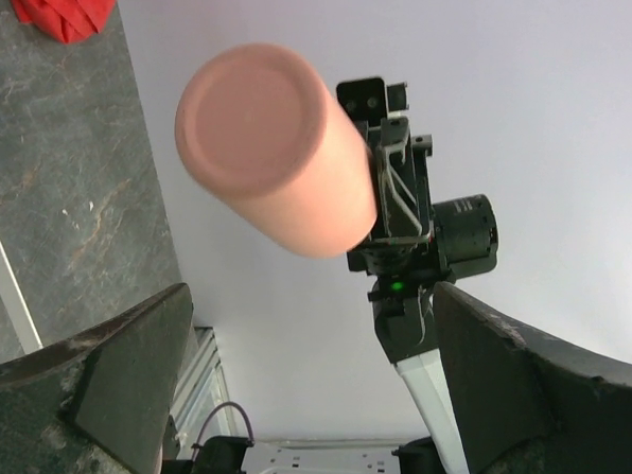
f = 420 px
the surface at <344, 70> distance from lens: 25 in
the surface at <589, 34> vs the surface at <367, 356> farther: The surface at <367, 356>
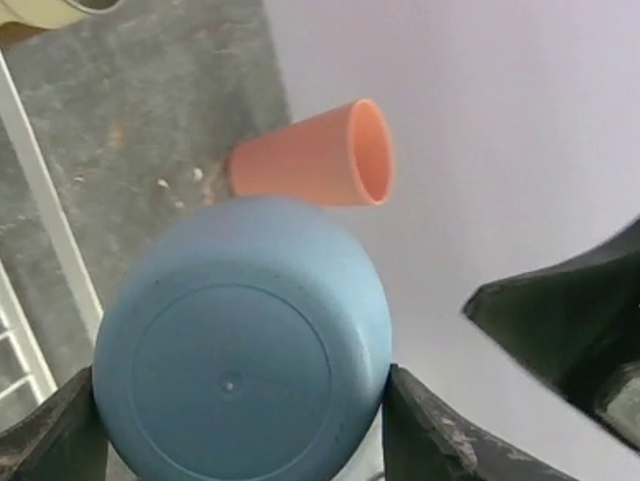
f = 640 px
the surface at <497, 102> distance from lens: 26 in
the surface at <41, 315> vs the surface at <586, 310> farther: The surface at <41, 315>
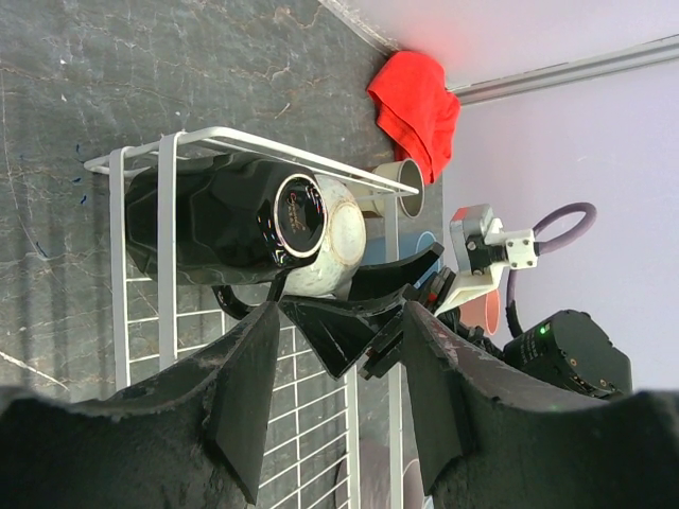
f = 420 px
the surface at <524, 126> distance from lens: 32 in
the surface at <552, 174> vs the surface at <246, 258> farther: The surface at <552, 174>
